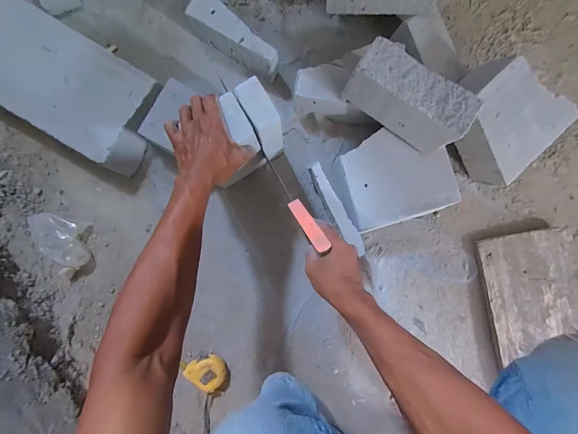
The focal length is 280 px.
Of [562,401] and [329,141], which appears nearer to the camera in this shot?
[562,401]

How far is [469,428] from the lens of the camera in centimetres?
24.9

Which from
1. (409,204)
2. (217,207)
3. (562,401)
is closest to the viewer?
(562,401)

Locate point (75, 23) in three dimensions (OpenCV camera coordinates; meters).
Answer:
(-0.463, -0.419, 0.609)

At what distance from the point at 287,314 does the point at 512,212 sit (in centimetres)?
53.6

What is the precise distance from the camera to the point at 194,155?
0.381 meters

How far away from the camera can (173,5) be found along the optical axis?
24.76 inches

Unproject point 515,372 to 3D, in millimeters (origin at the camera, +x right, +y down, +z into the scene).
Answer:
(283, 194, 350)

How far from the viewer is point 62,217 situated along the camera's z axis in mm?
594

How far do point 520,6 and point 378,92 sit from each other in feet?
1.562

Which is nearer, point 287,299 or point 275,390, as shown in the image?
point 275,390

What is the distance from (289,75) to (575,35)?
2.105ft

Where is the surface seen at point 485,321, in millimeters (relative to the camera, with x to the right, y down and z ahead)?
(412, 220, 591)

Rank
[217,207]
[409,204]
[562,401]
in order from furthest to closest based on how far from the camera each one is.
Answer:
1. [217,207]
2. [409,204]
3. [562,401]

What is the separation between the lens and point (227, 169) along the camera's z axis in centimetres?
39.6

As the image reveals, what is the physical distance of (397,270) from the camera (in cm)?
60.5

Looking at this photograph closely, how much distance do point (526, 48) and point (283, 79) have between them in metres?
0.534

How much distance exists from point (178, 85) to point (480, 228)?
688mm

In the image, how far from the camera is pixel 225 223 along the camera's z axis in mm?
604

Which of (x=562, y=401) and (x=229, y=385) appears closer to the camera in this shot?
(x=562, y=401)

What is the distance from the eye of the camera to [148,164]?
614 millimetres

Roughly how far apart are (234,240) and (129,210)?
0.249 metres

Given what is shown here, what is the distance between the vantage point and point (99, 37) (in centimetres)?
61.7
